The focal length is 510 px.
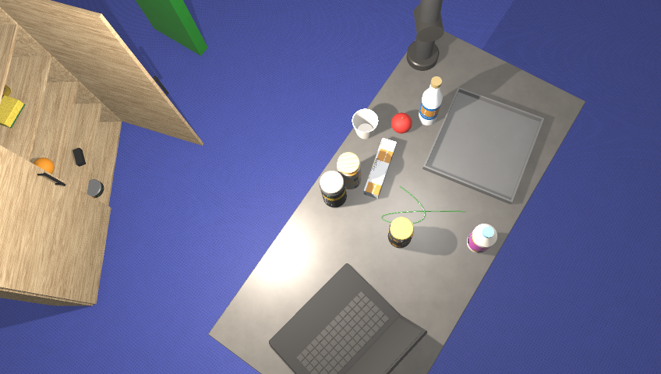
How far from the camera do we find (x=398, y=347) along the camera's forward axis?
4.225 feet

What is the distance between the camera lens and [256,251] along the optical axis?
2.250m

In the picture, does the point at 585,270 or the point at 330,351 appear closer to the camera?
the point at 330,351

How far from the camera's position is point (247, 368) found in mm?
2098

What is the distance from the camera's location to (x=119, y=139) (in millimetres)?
2473

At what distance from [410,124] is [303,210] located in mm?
433

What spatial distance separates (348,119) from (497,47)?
0.822 meters

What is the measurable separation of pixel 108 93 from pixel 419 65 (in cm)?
132.7

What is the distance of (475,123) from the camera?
1628 mm

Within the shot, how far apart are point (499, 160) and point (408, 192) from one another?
0.303m

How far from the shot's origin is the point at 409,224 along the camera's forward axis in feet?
4.671

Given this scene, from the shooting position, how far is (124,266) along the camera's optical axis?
7.452 ft

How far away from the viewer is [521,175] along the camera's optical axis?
1.542 metres

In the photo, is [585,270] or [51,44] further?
[585,270]

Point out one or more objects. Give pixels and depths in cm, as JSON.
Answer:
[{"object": "box", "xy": [379, 168], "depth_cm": 156.4}, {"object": "laptop", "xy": [346, 330], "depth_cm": 144.7}, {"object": "cup", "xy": [365, 123], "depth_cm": 165.4}]

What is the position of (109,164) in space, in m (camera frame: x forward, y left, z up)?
(2.422, 1.059, 0.110)

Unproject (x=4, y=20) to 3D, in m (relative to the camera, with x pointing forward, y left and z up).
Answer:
(1.733, 1.119, 0.571)

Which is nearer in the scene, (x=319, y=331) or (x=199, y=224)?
(x=319, y=331)
